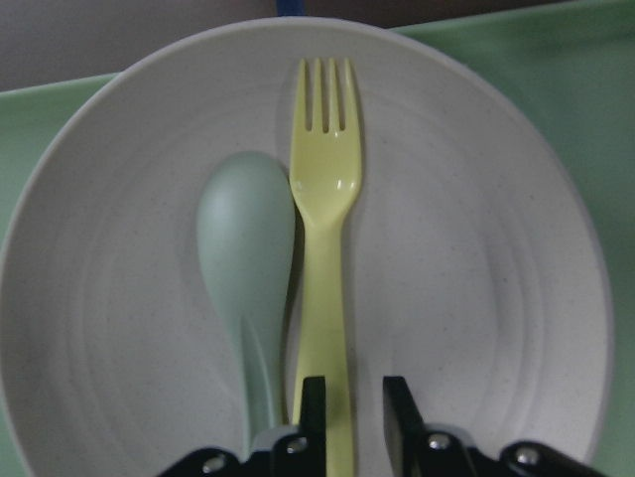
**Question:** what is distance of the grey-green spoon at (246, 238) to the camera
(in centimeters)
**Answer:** Maybe 16.1 cm.

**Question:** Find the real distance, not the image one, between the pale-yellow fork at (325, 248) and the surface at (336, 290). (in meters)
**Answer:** About 0.015 m, straight-line.

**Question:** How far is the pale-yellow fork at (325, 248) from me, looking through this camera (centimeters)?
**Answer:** 16.5 cm, roughly.

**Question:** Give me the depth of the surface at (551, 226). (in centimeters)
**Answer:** It's roughly 14.8 cm from the lens.

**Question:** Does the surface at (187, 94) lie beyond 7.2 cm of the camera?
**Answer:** Yes.

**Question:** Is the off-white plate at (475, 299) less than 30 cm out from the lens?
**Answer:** Yes.

